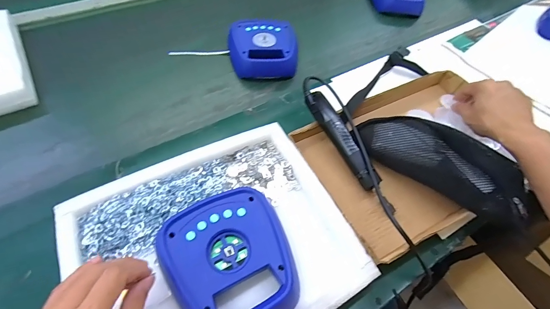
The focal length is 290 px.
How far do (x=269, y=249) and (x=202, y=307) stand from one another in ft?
0.331

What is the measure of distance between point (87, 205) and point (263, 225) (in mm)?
250

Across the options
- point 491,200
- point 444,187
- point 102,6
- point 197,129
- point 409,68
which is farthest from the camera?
point 102,6

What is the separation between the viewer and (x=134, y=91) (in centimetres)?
62.3

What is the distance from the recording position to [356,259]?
38.3cm

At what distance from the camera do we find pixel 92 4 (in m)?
0.759

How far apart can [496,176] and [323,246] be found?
0.286 metres

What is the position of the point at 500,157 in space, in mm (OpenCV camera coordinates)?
(362, 5, 461)

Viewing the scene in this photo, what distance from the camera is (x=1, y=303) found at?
37.5 centimetres

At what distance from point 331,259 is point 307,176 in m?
0.129

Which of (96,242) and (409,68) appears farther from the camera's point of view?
(409,68)

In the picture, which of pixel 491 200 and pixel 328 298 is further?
pixel 491 200

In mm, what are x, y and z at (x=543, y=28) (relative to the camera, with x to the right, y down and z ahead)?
(735, -345, 786)

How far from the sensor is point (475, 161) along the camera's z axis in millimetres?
447

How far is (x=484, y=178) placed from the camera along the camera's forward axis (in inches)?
17.20

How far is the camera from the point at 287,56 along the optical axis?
2.062 ft

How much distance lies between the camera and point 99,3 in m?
0.771

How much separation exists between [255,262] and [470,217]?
33.1 cm

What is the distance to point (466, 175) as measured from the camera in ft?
1.469

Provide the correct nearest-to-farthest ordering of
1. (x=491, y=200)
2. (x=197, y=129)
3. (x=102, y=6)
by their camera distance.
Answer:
(x=491, y=200) < (x=197, y=129) < (x=102, y=6)

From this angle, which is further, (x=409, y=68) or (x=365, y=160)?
(x=409, y=68)

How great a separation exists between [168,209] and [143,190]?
4.8 cm

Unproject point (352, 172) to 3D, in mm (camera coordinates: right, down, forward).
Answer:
(133, 31, 492)
